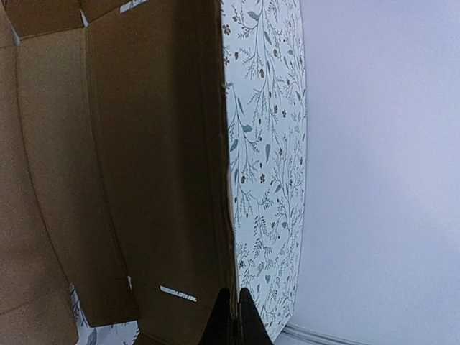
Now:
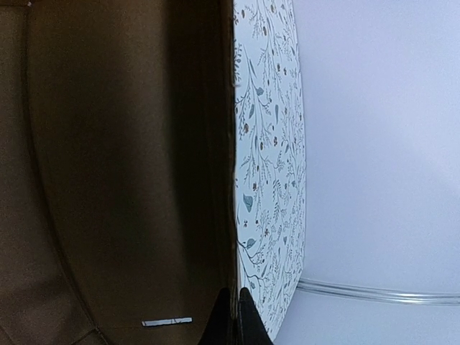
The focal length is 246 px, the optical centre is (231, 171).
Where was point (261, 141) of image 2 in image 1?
[243, 175]
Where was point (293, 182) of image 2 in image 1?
[284, 224]
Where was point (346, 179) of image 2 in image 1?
[342, 227]
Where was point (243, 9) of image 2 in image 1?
[237, 52]
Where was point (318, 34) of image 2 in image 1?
[326, 81]
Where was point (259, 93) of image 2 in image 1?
[245, 130]
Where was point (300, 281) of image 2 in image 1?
[287, 326]
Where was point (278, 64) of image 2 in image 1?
[276, 106]
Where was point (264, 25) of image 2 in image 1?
[261, 68]
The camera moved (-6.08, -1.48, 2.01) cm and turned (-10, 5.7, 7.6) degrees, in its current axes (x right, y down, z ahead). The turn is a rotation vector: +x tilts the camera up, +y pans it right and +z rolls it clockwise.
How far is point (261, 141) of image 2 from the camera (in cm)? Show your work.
In image 1: (243, 175)
Lens distortion: small
With the camera's turn undone = (243, 175) rotated by (10, -5.7, -7.6) degrees = (216, 132)
Parallax in x = 216 - 261 = -45 px
Pixels from centre = 216 - 231 = -15 px
Depth = (focal length * move right - pixels from centre * move ahead) / parallax = (246 * (-6.08) - (-15) * 2.01) / (-45) = (-1495.68 - (-30.15)) / (-45) = -1465.53 / (-45) = 32.6 cm
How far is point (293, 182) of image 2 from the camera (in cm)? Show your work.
In image 1: (284, 224)
Lens distortion: small
With the camera's turn undone = (284, 224) rotated by (10, -5.7, -7.6) degrees = (262, 174)
Parallax in x = 262 - 293 = -31 px
Pixels from centre = 262 - 231 = 31 px
Depth = (focal length * move right - pixels from centre * move ahead) / parallax = (246 * (-6.08) - 31 * 2.01) / (-31) = (-1495.68 - 62.31) / (-31) = -1557.99 / (-31) = 50.3 cm
